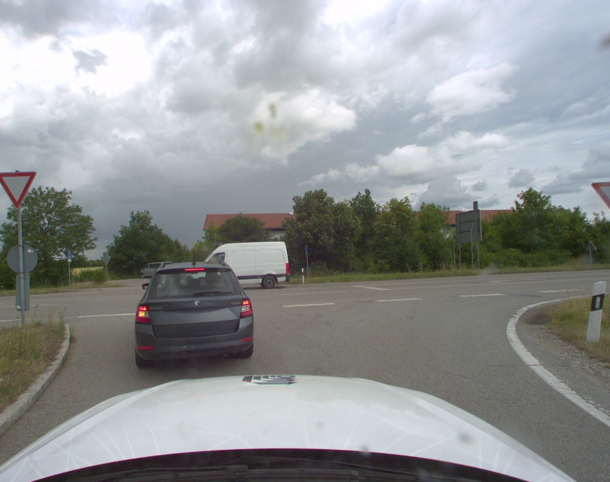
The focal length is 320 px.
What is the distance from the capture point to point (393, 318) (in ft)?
25.3

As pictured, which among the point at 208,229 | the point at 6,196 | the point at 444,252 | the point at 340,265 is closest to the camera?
the point at 6,196

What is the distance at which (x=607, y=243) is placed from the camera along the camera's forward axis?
37.4m

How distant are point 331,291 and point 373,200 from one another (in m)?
28.4

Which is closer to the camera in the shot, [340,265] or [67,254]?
[67,254]

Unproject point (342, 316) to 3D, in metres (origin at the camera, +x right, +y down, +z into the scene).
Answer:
(0.89, 1.83, 8.01)

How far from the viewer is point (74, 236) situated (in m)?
25.1

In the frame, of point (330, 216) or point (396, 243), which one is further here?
point (396, 243)

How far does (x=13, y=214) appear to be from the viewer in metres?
24.2

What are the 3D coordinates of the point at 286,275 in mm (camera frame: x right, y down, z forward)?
(-1084, 1903, 18005)

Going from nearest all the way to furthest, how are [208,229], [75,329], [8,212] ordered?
1. [75,329]
2. [8,212]
3. [208,229]

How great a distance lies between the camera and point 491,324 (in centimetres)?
710

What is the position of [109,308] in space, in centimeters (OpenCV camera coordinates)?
(-675, 230, 1027)

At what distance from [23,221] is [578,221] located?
56.7m

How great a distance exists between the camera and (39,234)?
2375 cm

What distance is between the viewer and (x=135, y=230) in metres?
39.7

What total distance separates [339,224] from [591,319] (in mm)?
23404

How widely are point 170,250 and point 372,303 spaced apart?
62.8m

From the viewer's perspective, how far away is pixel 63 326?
226 inches

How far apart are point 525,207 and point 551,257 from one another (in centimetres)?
584

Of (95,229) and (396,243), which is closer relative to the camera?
(95,229)

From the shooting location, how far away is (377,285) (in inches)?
713

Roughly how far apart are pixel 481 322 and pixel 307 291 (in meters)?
8.75
